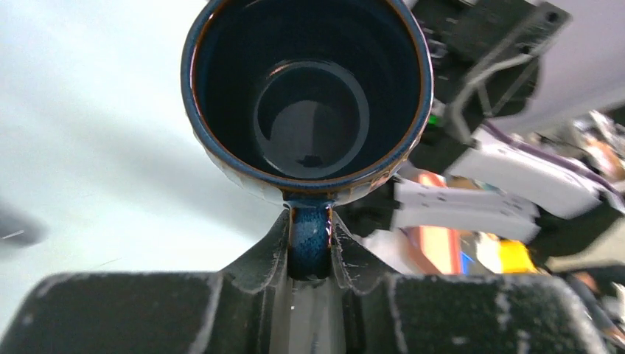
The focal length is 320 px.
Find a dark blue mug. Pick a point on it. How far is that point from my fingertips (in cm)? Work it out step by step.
Where the fingertips would meet: pixel (311, 218), depth ≈ 14.9 cm
Dark blue mug: pixel (306, 70), depth ≈ 14.6 cm
Forward = object depth − fingertip depth = 14.6 − 14.9 = -0.3 cm
Right of the fingertips ≈ -0.2 cm
Down from the fingertips ≈ -6.8 cm
Straight-line distance = √(forward² + right² + down²) = √((-0.3)² + (-0.2)² + (-6.8)²) = 6.8 cm
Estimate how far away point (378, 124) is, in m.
0.13
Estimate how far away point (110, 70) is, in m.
0.39
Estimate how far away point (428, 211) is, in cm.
45.7
